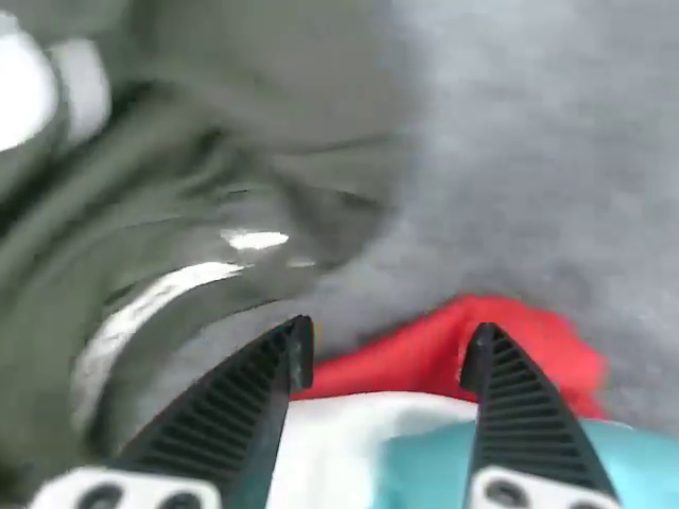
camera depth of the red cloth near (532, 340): 179mm
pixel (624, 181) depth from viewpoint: 178mm
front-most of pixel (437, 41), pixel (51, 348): pixel (437, 41)
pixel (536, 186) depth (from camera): 176mm
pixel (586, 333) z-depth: 201mm
